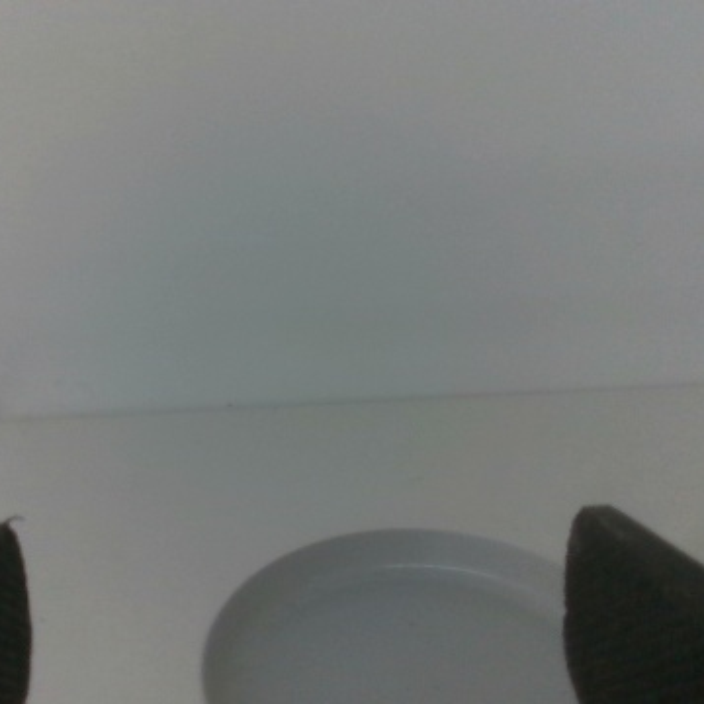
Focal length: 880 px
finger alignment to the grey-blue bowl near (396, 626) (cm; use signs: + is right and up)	(+5.7, -20.0)
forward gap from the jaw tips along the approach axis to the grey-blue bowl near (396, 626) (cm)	24.7
